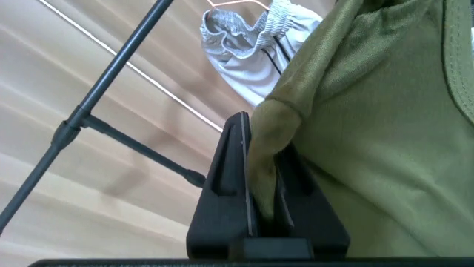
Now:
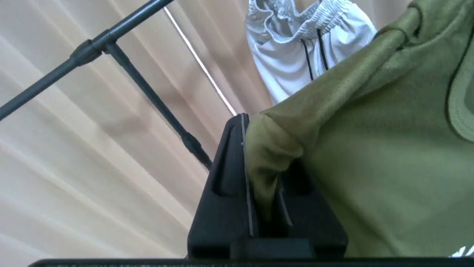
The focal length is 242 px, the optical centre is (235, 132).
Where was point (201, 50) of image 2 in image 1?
[170, 85]
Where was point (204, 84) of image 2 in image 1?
[185, 114]
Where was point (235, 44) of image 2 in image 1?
[201, 68]
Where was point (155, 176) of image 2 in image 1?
[171, 216]
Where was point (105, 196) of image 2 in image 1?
[130, 254]
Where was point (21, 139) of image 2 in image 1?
[29, 233]
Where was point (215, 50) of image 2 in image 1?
[183, 81]
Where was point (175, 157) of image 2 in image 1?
[183, 192]
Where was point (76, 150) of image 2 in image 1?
[87, 223]
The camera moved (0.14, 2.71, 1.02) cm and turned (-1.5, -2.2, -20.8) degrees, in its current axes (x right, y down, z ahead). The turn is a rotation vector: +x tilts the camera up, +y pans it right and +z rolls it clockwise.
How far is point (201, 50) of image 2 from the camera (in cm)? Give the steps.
Match in image 1: (170, 85)
Lens distortion: small
Corrected for the turn = (170, 85) rotated by (1.5, 2.2, 20.8) degrees = (201, 61)
Parallax in y = 61 − 50 = 11 px
Pixels from centre = 61 − 132 = -71 px
Depth = (focal length × move down − pixels from centre × move ahead) ÷ parallax = (242 × 2.71 − (-71) × 1.02) ÷ 11 = (655.82 − (-72.42)) ÷ 11 = 728.24 ÷ 11 = 66.2 cm
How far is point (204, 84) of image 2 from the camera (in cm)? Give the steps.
Match in image 1: (185, 114)
Lens distortion: small
Corrected for the turn = (185, 114) rotated by (1.5, 2.2, 20.8) degrees = (205, 93)
Parallax in y = 93 − 84 = 9 px, too small to triangulate
Depth by eye ≈ 71.3 cm
